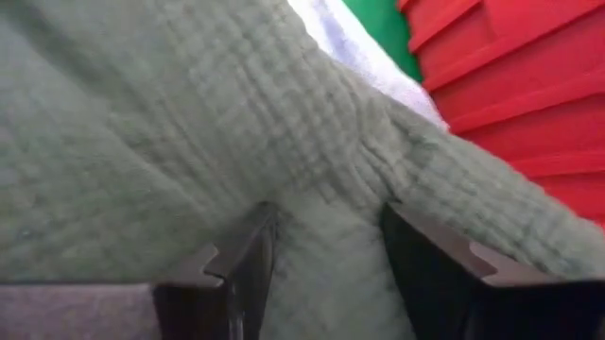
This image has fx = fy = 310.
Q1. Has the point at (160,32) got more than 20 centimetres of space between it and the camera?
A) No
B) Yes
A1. A

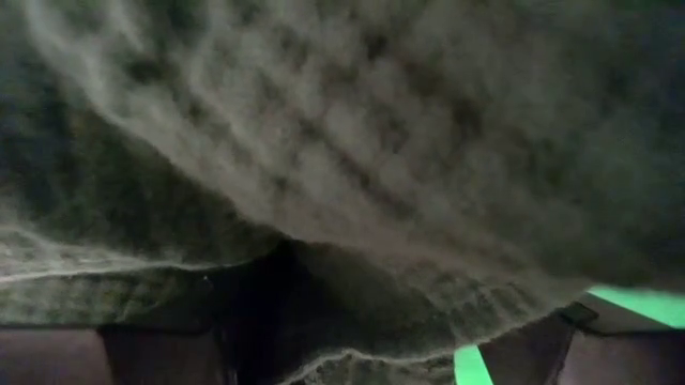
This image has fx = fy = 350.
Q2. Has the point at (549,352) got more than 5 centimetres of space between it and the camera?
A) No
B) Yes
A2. B

